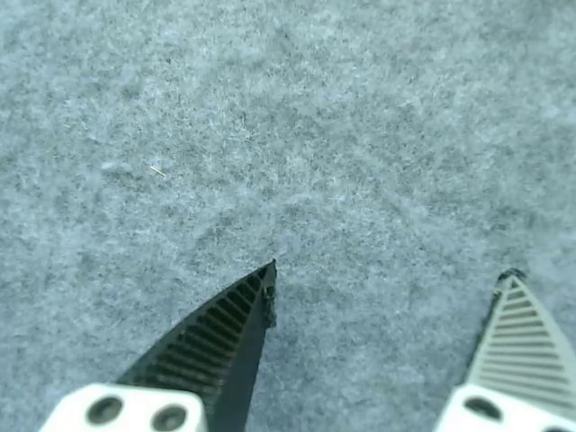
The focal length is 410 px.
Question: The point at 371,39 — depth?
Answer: Roughly 0.136 meters from the viewpoint.

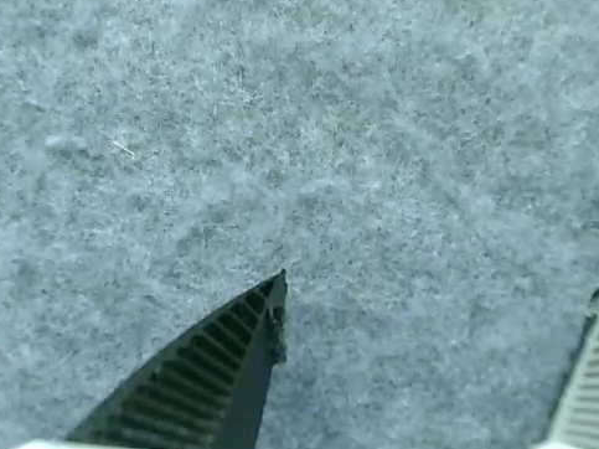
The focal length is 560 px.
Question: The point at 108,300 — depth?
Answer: Roughly 0.141 meters from the viewpoint.

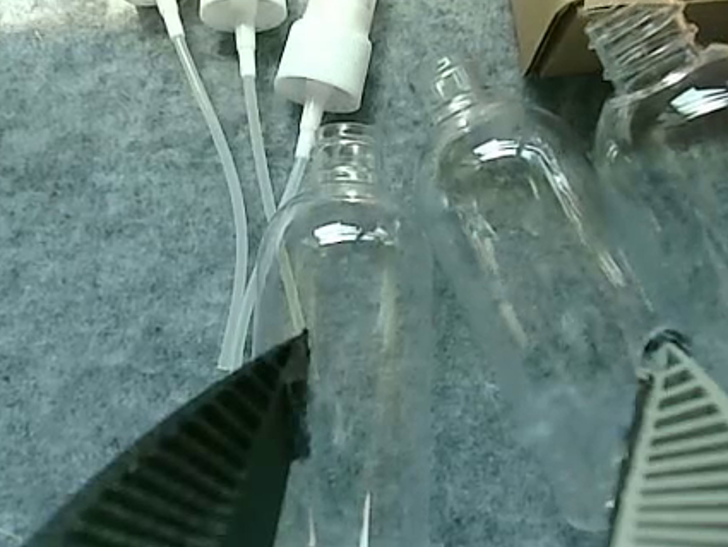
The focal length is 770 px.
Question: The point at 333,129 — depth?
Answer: Roughly 0.208 meters from the viewpoint.

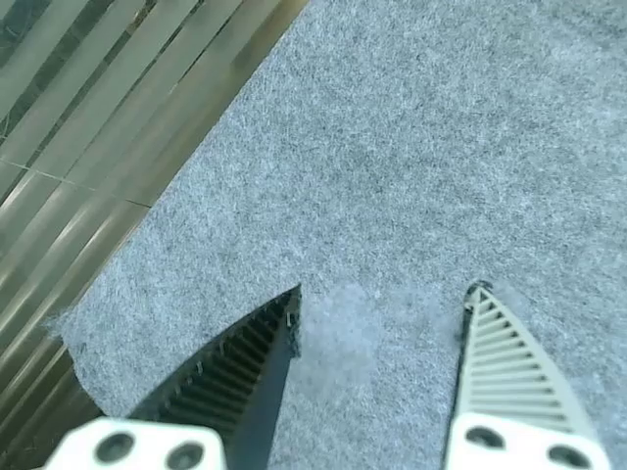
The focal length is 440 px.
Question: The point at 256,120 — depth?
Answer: Roughly 0.239 meters from the viewpoint.

